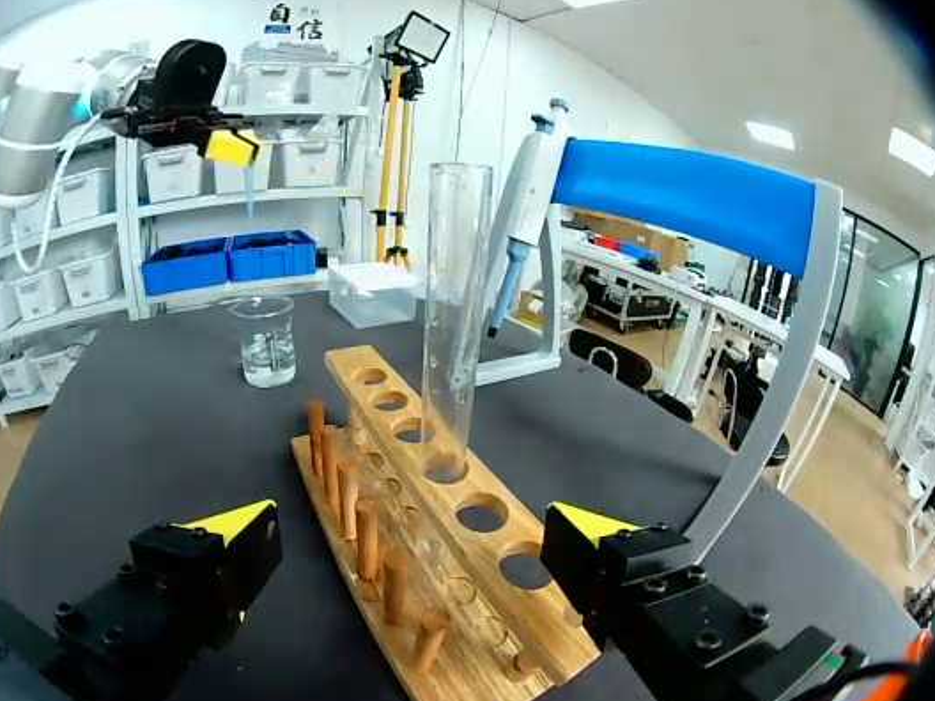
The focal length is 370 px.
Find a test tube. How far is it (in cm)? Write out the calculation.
Pixel: (455, 301)
Opposite edges: (423, 320), (483, 323)
Apparent size = √((483 - 423)² + (323 - 320)²) = 60 px
Real size ≈ 2.1 cm
Distance = focal length × real size / apparent size = 370 × 2.1 / 60 = 12.9 cm
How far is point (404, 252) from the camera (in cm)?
200.2
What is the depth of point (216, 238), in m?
1.869
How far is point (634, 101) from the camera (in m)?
2.751
